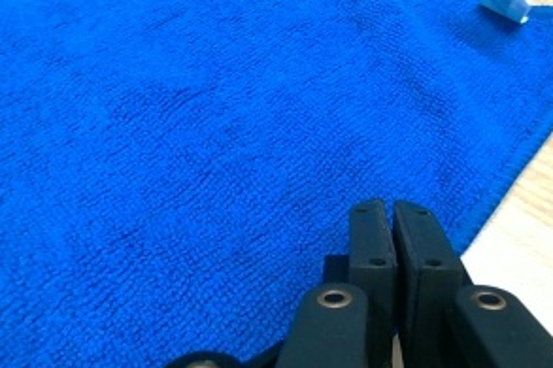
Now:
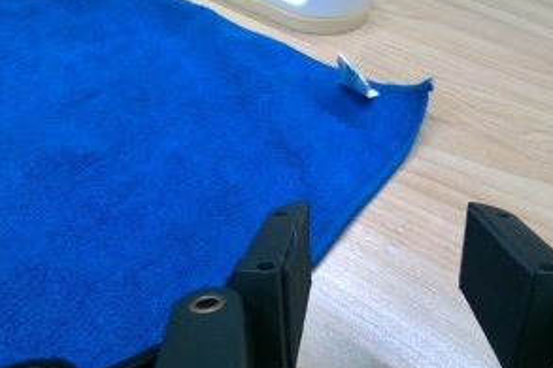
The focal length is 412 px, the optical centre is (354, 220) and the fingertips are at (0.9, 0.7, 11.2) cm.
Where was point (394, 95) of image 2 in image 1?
[550, 21]
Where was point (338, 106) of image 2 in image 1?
[477, 34]
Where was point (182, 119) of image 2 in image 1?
[286, 46]
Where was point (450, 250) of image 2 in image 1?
out of view
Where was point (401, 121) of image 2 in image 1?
out of view
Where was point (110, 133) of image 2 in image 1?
[202, 62]
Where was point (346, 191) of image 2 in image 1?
[500, 150]
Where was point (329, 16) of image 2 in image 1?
out of view
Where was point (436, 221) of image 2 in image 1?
out of view
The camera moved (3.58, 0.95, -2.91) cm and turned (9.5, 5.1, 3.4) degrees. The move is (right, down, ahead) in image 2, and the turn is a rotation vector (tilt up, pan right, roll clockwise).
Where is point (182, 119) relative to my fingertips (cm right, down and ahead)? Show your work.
Same point in image 1: (286, 46)
Lens distortion: small
Corrected for the turn = (286, 46) rotated by (-9.5, -5.1, -3.4) degrees = (244, 125)
Disparity in x = 244 − 182 = 62 px
Pixels from centre = 244 − 354 = -110 px
Depth = (focal length × move right − pixels from centre × move ahead) ÷ disparity = (412 × 3.58 − (-110) × (-2.91)) ÷ 62 = (1474.96 − 320.1) ÷ 62 = 1154.86 ÷ 62 = 18.6 cm
Right of the camera = (x − centre x) × depth ÷ focal length = (182 − 354) × 18.6 ÷ 412 = -7.8 cm
Down from the camera = (y − centre y) × depth ÷ focal length = (119 − 220) × 18.6 ÷ 412 = -4.6 cm
Offset = (right, down, depth) − fingertips = (-7.8, -4.6, 18.6) − (0.9, 0.7, 11.2) = (-8.7, -5.3, 7.4) cm
Is that point where the fingertips would close? no
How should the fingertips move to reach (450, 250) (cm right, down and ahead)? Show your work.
Same point in image 1: out of view, so can't triangulate
Depth ≈ 16.3 cm
Right of the camera = (x − centre x) × depth ÷ focal length = (450 − 354) × 16.3 ÷ 412 = 3.8 cm
Down from the camera = (y − centre y) × depth ÷ focal length = (250 − 220) × 16.3 ÷ 412 = 1.2 cm
Offset = (right, down, depth) − fingertips = (3.8, 1.2, 16.3) − (0.9, 0.7, 11.2) = (2.9, 0.5, 5.1) cm
Is that point where the fingertips would close? no
